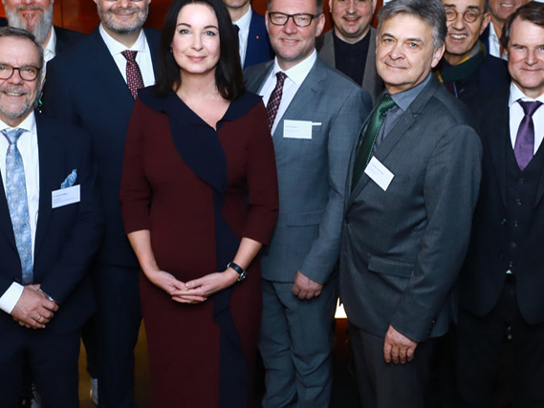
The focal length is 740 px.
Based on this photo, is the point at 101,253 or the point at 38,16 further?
the point at 38,16

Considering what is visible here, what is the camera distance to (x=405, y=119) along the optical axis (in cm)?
255

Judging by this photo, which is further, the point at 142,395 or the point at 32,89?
the point at 142,395

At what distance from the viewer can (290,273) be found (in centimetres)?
301

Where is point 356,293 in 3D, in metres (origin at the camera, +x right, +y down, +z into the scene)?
(0.31, 0.33, 2.75)

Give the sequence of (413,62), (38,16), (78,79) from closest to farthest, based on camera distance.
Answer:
(413,62), (78,79), (38,16)

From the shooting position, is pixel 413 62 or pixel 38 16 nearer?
pixel 413 62

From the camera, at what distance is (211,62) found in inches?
102

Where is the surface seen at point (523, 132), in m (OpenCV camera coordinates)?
(0.91, -0.26, 2.76)

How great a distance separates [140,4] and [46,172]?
3.10 ft

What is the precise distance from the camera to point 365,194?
263cm

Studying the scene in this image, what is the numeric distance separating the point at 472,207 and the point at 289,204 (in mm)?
722

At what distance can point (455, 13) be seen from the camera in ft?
11.5

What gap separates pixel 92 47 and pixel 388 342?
1694mm

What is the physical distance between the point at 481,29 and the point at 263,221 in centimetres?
156

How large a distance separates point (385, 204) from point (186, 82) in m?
0.82

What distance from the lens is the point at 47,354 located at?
2789 mm

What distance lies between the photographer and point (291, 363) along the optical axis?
3284 mm

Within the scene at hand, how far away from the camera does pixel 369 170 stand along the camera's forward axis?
8.58 feet

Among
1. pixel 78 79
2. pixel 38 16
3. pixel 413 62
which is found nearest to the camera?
pixel 413 62

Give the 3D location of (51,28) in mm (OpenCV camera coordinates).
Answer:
(-1141, -909, 3766)

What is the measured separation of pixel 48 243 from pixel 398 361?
1342 millimetres

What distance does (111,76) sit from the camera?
10.0 ft
